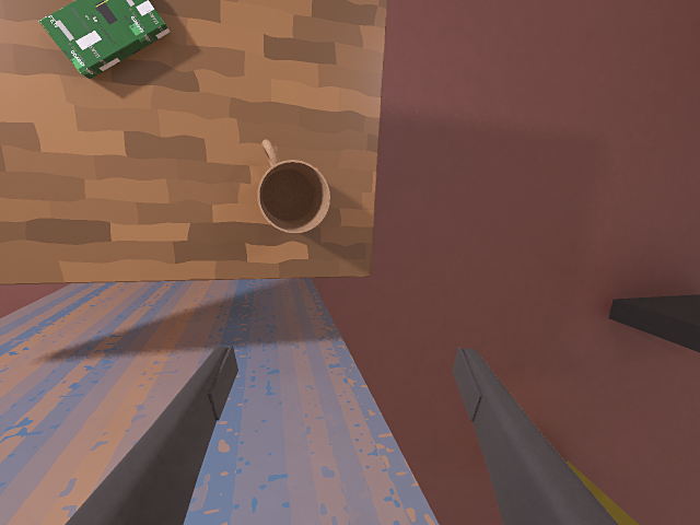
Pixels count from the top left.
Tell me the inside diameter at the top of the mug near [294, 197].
Approx. 76 millimeters.
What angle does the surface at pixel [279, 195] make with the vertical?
Approx. 90 degrees.
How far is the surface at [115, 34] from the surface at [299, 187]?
Approx. 258 millimeters.
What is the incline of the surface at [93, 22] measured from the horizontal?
Approx. 0 degrees.
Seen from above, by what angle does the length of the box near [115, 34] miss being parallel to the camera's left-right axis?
Approx. 32 degrees.
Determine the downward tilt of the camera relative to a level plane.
Approx. 70 degrees.
